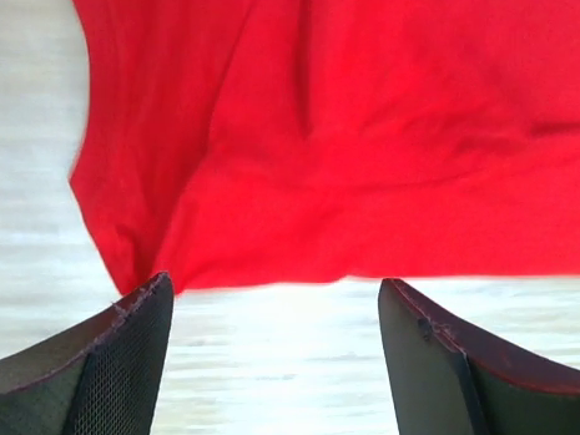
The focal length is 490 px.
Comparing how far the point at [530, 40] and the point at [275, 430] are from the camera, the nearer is the point at [530, 40].
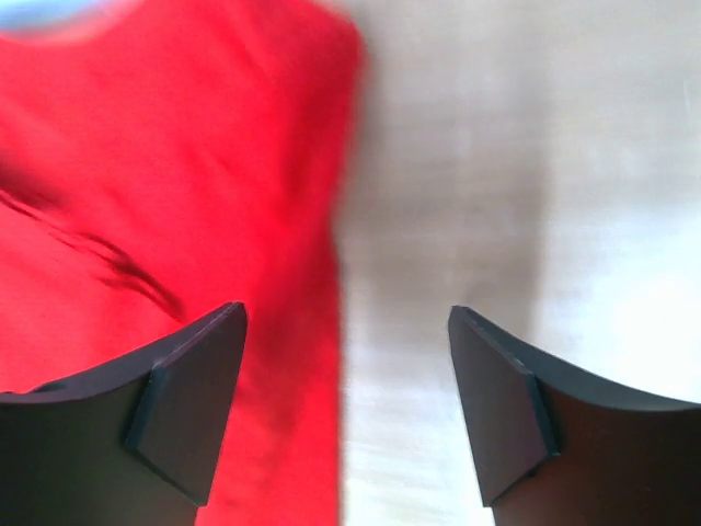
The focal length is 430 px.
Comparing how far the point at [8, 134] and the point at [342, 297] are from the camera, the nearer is the point at [342, 297].
